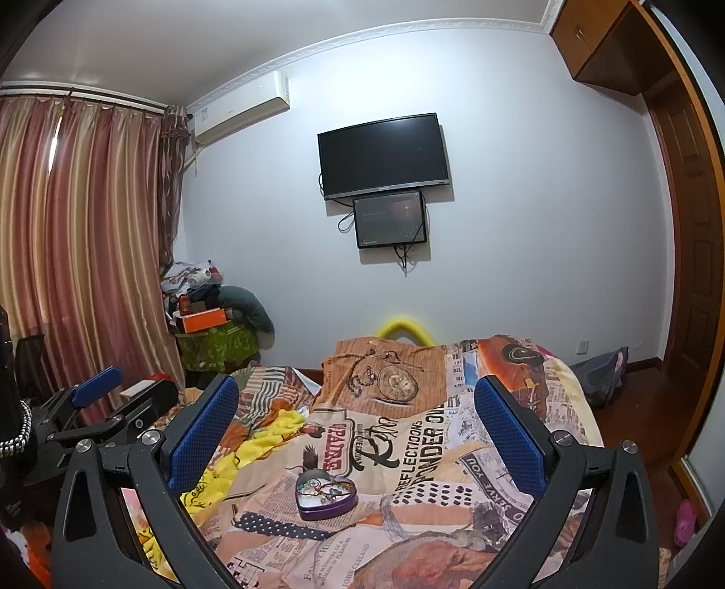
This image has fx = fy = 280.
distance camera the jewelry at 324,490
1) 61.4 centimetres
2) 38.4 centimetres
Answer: 2)
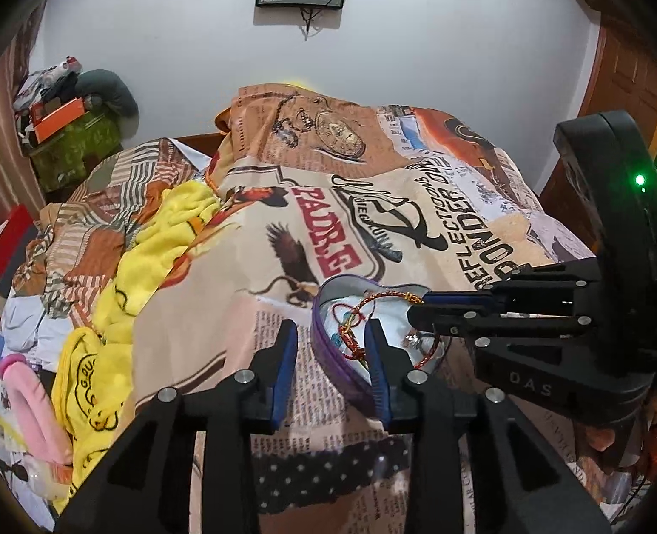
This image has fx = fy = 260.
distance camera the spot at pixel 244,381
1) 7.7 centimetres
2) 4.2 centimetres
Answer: 1)
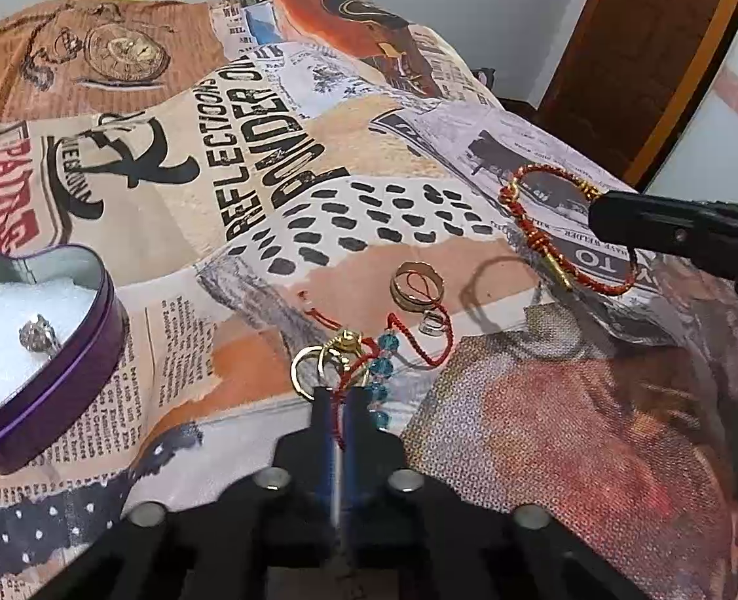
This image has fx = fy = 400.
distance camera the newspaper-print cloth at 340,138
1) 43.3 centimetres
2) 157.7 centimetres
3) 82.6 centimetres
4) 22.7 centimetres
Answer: 4)
